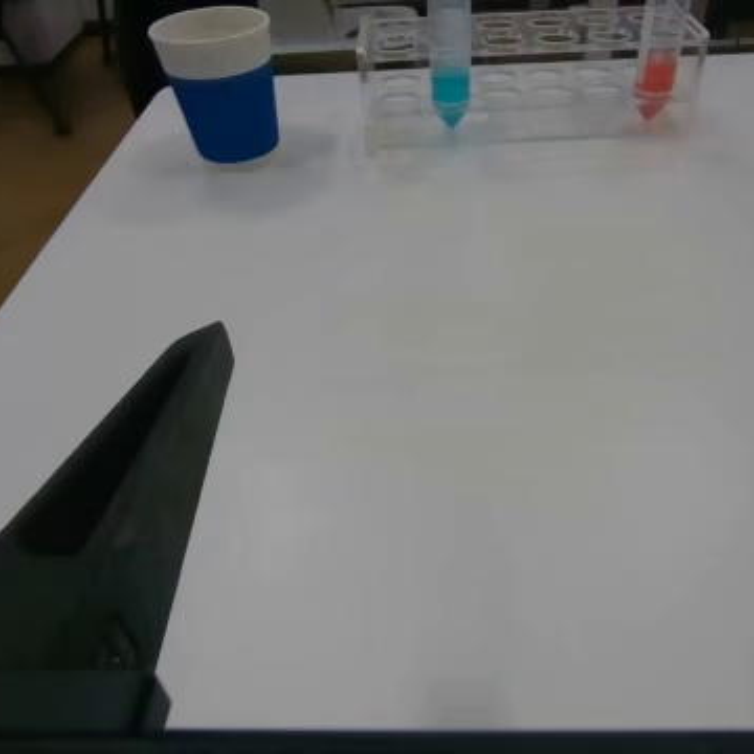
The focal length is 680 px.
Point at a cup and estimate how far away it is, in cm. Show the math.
Position in the image: (214, 105)
Edges: (172, 89), (273, 81)
Size in pixels = sqrt((273 - 172)^2 + (89 - 81)^2) = 101 px
Real size ≈ 6.5 cm
Depth = focal length * real size / size in pixels = 680 * 6.5 / 101 = 43.8 cm
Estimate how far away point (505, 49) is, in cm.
48.7
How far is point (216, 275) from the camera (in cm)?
39.2
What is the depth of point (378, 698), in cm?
21.9
